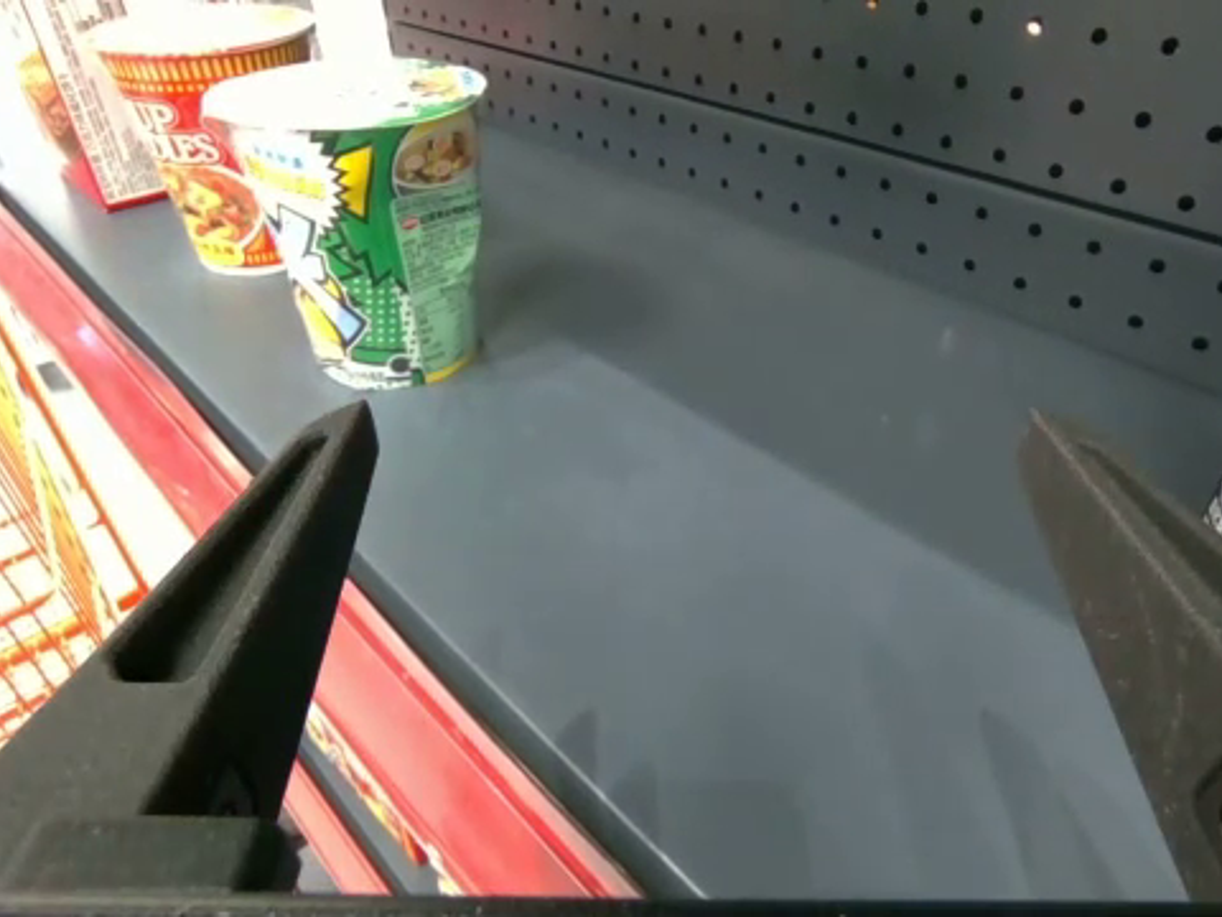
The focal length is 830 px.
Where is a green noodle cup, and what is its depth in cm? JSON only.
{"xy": [350, 138], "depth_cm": 26.4}
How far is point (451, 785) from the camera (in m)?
0.22
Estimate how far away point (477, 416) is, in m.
0.32
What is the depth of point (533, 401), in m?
0.33
